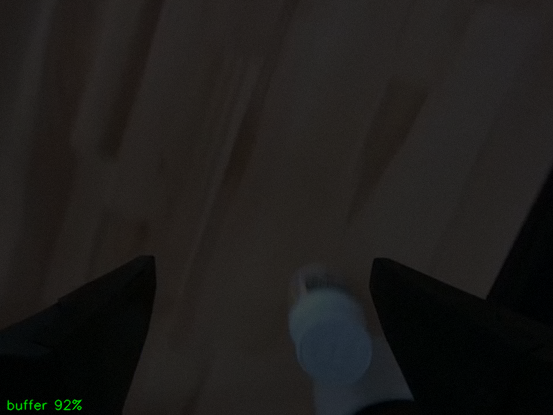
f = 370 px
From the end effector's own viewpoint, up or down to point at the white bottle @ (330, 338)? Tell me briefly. Down from the camera's view.
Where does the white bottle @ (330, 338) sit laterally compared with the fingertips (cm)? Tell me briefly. It's 5.3 centimeters right.
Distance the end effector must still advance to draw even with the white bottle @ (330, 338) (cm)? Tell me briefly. I'd say 11.2 centimeters.
